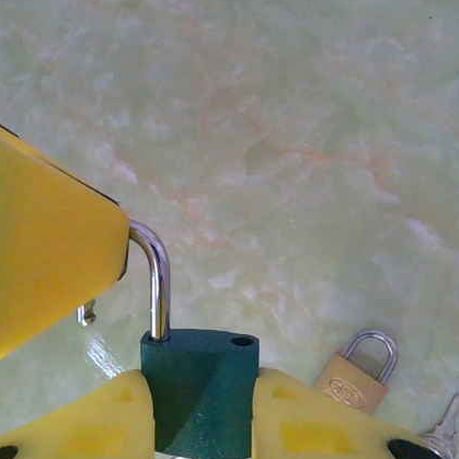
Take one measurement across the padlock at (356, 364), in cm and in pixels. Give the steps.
Actual span ≈ 2.3 cm
Opposite edges: (337, 352), (385, 383)
Apparent span = √((385 - 337)² + (383 - 352)²) = 57 px
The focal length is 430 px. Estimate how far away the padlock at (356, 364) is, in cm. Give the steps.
Distance from the camera = focal length × actual span / apparent span = 430 × 2.3 / 57 = 17.4 cm
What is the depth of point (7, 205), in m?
0.055
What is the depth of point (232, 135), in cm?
22.5
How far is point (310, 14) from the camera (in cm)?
22.4
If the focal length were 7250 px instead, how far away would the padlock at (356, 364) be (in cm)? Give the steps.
Distance from the camera = focal length × actual span / apparent span = 7250 × 2.3 / 57 = 292.5 cm
